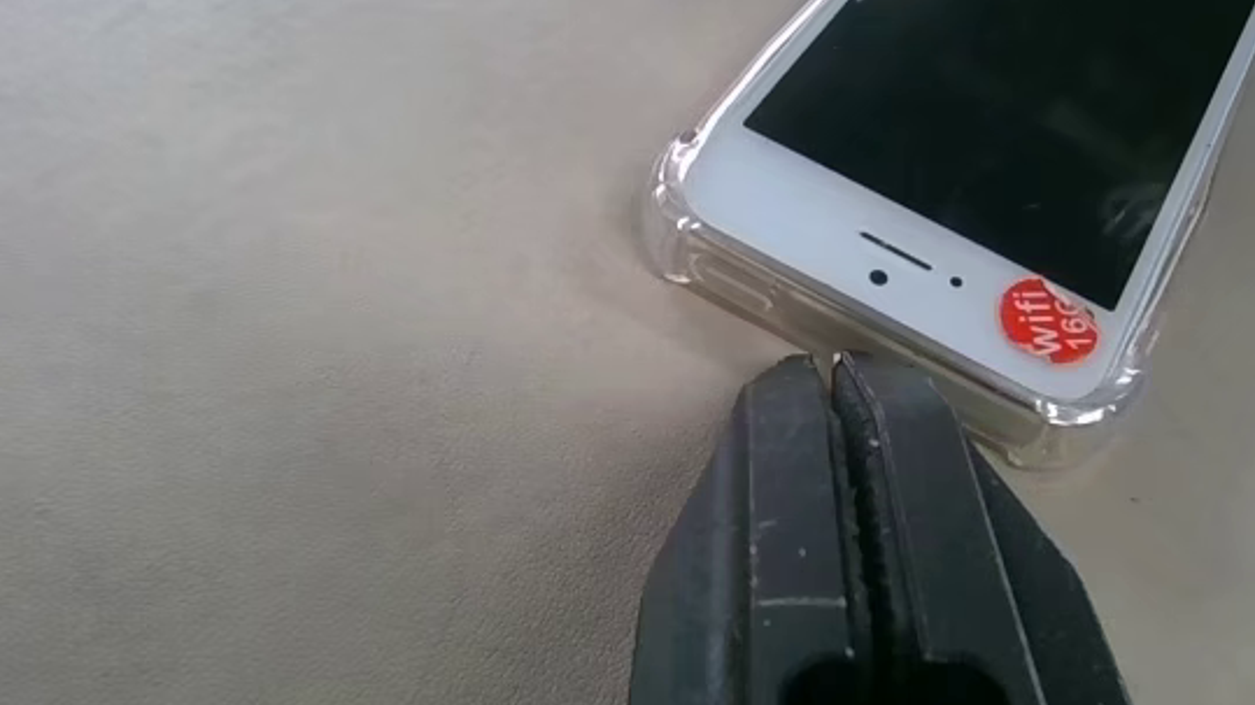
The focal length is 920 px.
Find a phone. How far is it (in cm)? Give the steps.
Position in the image: (958, 164)
Edges: (793, 22), (1207, 185)
Size in pixels = sqrt((1207 - 793)**2 + (185 - 22)**2) = 445 px
Real size ~ 5.6 cm
Distance from the camera = focal length * real size / size in pixels = 920 * 5.6 / 445 = 11.6 cm
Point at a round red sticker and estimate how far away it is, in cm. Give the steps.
Position in the image: (1046, 324)
Edges: (1005, 296), (1090, 353)
Size in pixels = sqrt((1090 - 1005)**2 + (353 - 296)**2) = 102 px
Real size ~ 1.1 cm
Distance from the camera = focal length * real size / size in pixels = 920 * 1.1 / 102 = 9.9 cm
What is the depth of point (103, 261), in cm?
10.1
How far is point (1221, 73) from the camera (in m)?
0.12
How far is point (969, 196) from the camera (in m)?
0.11
